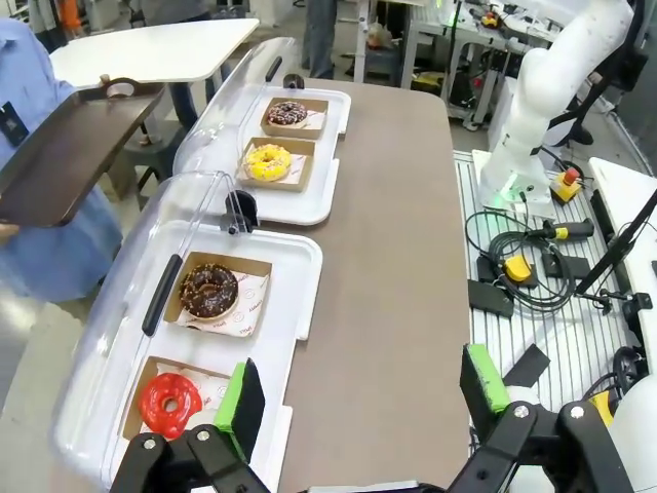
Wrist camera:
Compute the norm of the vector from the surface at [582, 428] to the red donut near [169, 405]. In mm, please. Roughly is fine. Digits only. 491
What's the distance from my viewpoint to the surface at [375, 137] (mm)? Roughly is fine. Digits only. 825
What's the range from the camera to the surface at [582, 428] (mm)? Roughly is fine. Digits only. 84
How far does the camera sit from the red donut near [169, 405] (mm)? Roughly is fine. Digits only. 447
